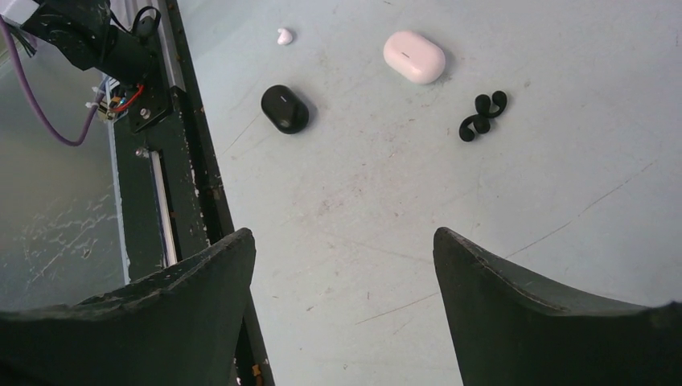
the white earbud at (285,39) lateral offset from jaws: Left: 6.9 cm
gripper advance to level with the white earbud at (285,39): 32.2 cm
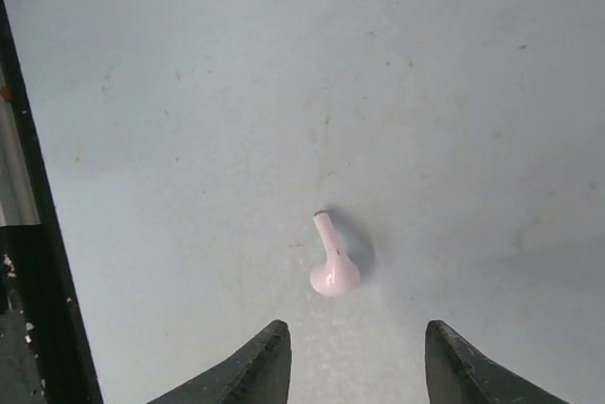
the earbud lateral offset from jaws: Left: 0.7 cm
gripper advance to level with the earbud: 2.9 cm
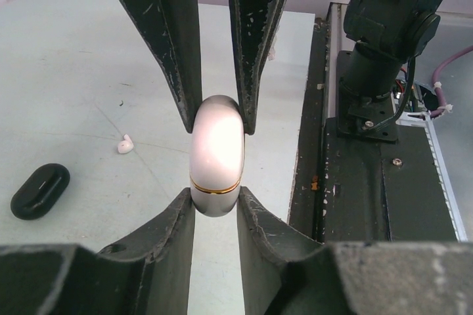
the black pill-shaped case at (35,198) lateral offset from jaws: Left: 18.0 cm
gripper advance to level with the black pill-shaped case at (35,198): 6.6 cm
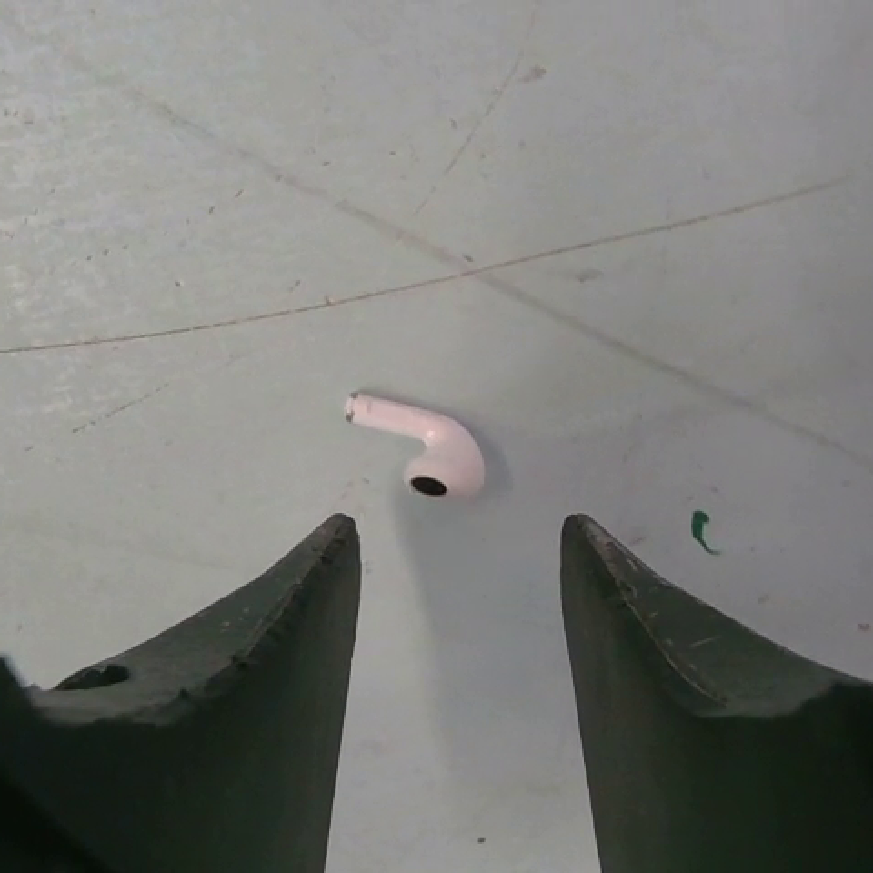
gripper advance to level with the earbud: 1.9 cm
